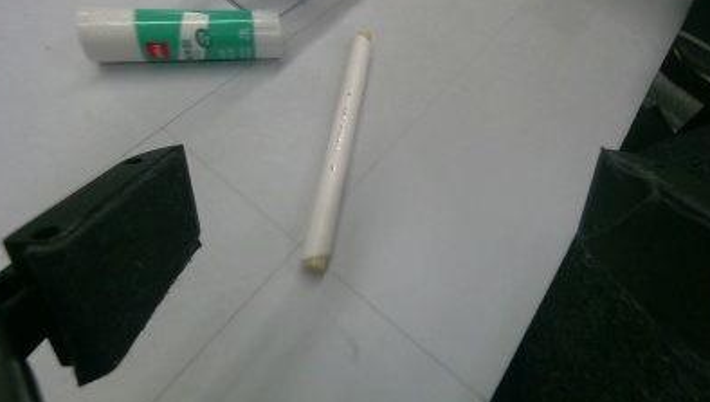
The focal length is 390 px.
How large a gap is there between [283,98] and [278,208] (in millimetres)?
66

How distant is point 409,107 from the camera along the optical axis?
22.9cm

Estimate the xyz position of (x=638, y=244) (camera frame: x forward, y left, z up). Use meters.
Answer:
(0.071, -0.053, -0.008)

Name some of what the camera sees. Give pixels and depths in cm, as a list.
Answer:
- white pen (337,150): 19.6 cm
- green-and-white glue stick (177,35): 19.7 cm

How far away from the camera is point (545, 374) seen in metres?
0.21

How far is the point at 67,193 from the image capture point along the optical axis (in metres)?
0.18

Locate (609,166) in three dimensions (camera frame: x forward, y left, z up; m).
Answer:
(0.077, -0.051, 0.007)

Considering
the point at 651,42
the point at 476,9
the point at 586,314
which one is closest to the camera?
the point at 586,314

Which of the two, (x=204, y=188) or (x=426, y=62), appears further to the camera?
(x=426, y=62)

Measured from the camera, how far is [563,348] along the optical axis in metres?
0.20

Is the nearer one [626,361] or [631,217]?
[631,217]

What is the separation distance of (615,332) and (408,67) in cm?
18.4

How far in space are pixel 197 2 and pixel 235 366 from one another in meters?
0.21

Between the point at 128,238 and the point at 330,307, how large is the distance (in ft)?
0.38

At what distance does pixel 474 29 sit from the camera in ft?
0.88

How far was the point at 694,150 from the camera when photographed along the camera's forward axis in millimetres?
263

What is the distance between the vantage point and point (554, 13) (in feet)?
0.95

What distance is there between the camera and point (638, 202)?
0.231 ft
